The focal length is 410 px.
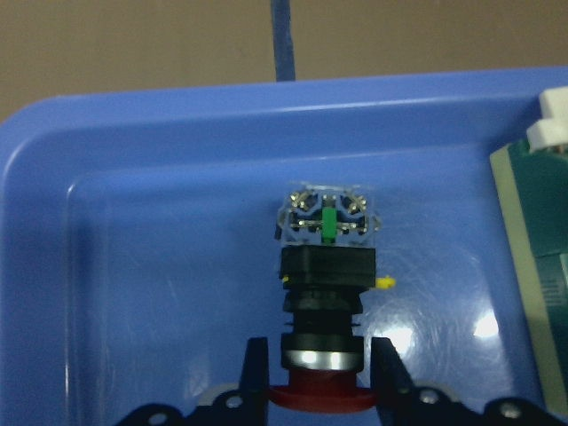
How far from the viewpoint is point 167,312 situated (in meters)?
0.184

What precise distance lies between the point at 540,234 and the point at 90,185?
202mm

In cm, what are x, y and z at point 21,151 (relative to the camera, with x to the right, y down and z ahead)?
(-10.6, -2.5, 16.4)

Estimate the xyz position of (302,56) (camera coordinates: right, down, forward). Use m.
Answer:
(0.008, -0.083, 0.215)

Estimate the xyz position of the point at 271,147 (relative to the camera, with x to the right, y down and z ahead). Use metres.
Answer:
(-0.007, -0.031, 0.192)

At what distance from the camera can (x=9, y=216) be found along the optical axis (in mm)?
160

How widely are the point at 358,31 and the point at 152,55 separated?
4.28 inches

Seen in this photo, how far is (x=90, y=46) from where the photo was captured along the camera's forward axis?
0.209 m

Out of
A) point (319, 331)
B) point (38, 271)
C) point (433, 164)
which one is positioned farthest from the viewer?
point (433, 164)

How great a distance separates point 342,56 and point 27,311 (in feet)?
0.615

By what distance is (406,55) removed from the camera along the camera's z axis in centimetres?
21.9

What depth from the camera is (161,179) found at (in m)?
0.195

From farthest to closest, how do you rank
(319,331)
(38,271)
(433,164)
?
(433,164) → (38,271) → (319,331)

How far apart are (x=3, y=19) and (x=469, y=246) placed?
25.9cm

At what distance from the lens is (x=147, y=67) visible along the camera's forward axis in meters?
0.208

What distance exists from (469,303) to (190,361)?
13.0 cm

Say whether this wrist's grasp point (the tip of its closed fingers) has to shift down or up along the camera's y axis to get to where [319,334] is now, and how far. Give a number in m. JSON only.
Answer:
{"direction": "up", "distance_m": 0.019}

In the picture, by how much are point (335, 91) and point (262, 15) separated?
75 millimetres

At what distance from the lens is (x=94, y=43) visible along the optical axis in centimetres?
20.9

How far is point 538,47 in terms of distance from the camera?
0.742 ft

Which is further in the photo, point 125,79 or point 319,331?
point 125,79

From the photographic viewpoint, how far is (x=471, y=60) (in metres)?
0.221

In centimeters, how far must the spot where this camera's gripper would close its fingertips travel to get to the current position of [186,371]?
6.0

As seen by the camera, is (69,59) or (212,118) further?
(69,59)

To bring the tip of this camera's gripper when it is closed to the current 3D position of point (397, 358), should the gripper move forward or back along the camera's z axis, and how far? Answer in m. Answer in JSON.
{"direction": "back", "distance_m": 0.023}

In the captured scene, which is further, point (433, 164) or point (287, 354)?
point (433, 164)

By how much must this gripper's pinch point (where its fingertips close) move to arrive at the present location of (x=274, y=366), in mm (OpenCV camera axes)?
(-18, 9, 20)
